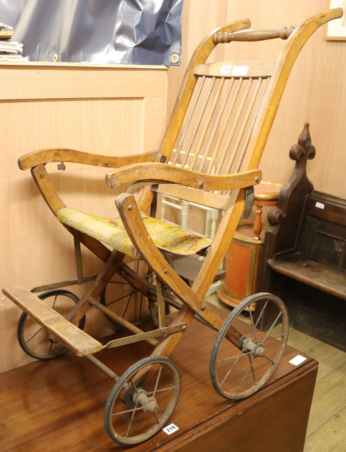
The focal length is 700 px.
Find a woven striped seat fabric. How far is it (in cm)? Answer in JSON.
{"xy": [122, 240], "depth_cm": 182.2}
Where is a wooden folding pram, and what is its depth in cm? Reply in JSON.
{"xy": [164, 239], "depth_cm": 193.8}
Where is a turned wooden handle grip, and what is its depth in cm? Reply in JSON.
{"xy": [253, 34], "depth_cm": 201.0}
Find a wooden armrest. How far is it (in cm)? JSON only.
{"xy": [181, 176], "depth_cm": 174.2}
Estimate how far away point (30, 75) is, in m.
1.948
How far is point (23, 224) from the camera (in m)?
2.058
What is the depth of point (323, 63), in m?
2.893
